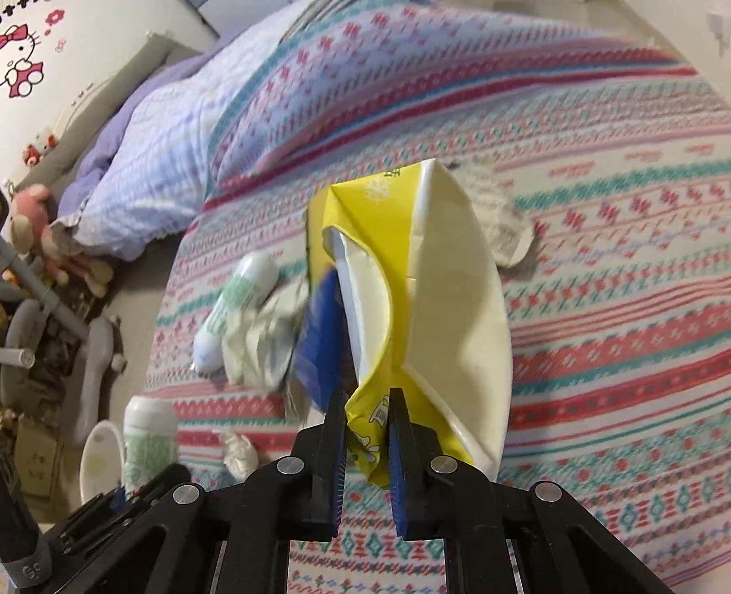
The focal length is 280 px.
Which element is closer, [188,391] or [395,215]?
[395,215]

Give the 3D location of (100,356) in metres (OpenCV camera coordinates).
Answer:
(-1.041, 0.196, 0.952)

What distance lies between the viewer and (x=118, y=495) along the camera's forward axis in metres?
0.150

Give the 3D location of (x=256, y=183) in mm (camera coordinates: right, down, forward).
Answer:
(-136, -154, 371)

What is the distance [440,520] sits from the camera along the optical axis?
6.1 cm

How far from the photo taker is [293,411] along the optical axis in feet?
0.713

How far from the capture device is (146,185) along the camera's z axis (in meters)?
0.573

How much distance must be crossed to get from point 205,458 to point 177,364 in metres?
0.119

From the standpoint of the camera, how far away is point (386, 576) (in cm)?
14.0

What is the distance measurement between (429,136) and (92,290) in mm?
1649

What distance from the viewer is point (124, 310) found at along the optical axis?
3.939 ft

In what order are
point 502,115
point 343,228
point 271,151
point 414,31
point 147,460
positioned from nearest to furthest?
point 343,228
point 147,460
point 414,31
point 502,115
point 271,151

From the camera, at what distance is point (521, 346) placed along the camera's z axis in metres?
0.173

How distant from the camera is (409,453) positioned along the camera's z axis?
0.080m

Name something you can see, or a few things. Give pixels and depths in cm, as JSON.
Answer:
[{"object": "torn yellow wrapper", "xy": [439, 292], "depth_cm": 12.8}]

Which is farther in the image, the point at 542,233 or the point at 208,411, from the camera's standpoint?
the point at 208,411

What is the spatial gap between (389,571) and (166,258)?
4.562 feet

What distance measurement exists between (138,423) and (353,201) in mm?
193
